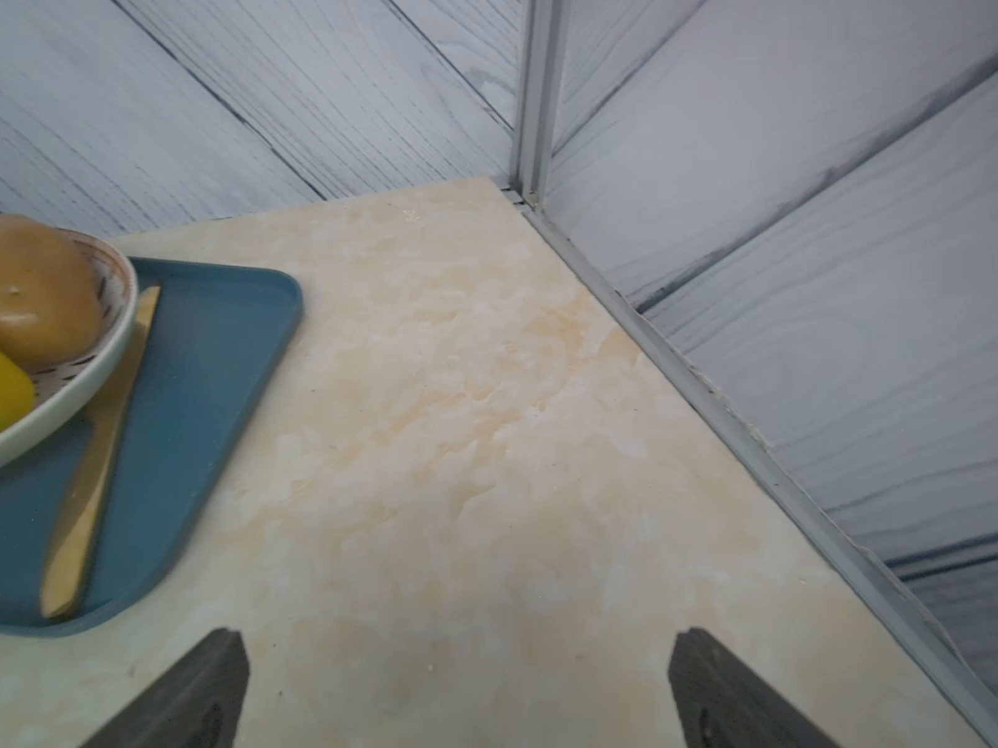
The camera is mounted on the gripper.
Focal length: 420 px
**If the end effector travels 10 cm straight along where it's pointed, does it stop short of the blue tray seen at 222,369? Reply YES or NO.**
YES

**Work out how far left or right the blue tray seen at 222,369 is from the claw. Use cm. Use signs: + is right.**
-14.8

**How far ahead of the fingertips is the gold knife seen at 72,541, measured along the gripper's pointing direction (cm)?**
6.7

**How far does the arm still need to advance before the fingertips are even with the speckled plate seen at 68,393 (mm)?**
103

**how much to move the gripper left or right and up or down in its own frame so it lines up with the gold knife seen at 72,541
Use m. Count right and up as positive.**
[-0.169, -0.044]

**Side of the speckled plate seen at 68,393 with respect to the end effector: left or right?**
left

